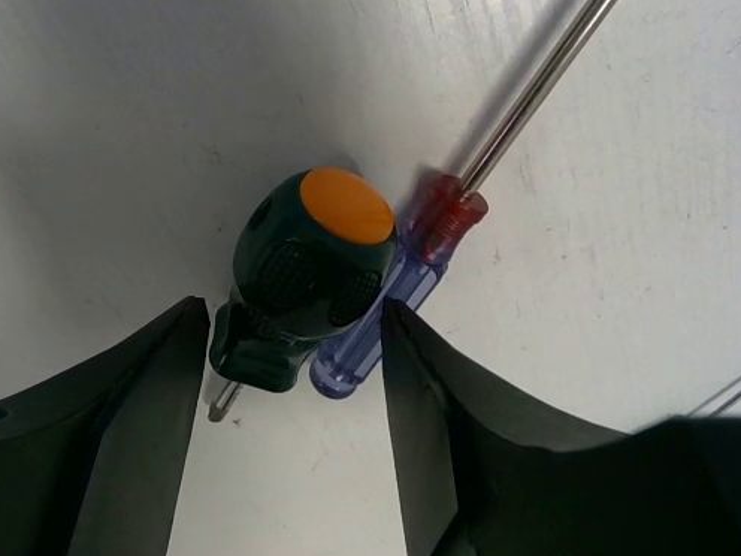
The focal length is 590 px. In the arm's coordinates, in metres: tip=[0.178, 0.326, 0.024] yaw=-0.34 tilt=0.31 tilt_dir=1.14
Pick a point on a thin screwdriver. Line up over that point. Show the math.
Thin screwdriver: pixel (344, 360)
Where the gripper would land: (292, 311)
Gap right in the image ≈ 0.014 m
Gap up in the image ≈ -0.024 m
Image right, in the arm's axes = (cos(yaw), sin(yaw)) = (cos(-0.34), sin(-0.34)) = (0.943, -0.333)
Image up, in the arm's axes = (-sin(yaw), cos(yaw)) = (0.333, 0.943)
Move = gap right * image right + gap up * image up = 0.014 * (0.943, -0.333) + (-0.024) * (0.333, 0.943) = (0.005, -0.027) m
New position = tip + move = (0.178, 0.326) + (0.005, -0.027) = (0.183, 0.299) m
Length of the move = sqrt(0.005^2 + (-0.027)^2) = 0.027 m
Lined up before the move (within 0.02 m)? 0.027 >= 0.02, so no
